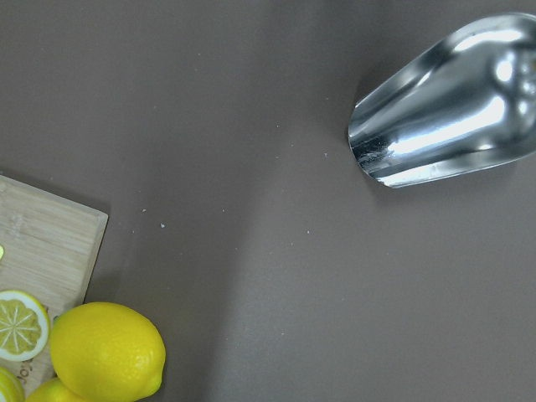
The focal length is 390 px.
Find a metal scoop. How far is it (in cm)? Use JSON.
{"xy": [455, 113], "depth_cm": 27.8}
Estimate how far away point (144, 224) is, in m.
0.318
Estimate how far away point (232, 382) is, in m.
0.324
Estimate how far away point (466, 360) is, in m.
0.311
